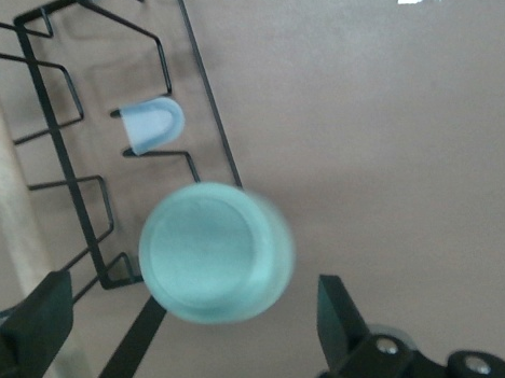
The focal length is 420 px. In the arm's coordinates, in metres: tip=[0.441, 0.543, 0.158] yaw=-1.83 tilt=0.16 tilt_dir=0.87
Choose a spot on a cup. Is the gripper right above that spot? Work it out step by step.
Cup: at (215, 251)
Where the gripper would land: (219, 241)
Offset right in the picture: about -0.003 m
Offset up in the picture: about -0.006 m
Picture right, in the arm's axes = (cos(yaw), sin(yaw)) = (cos(-1.83), sin(-1.83)) = (-0.256, -0.967)
Picture up, in the arm's axes = (-sin(yaw), cos(yaw)) = (0.967, -0.256)
Move = offset right * picture right + offset up * picture up = -0.003 * (-0.256, -0.967) + (-0.006) * (0.967, -0.256) = (-0.005, 0.004) m
Target = tip + move = (0.441, 0.543) + (-0.005, 0.004) = (0.436, 0.547) m
Length of the move = sqrt((-0.005)^2 + 0.004^2) = 0.006 m
Lined up (within 0.02 m)? 0.006 < 0.02, so yes
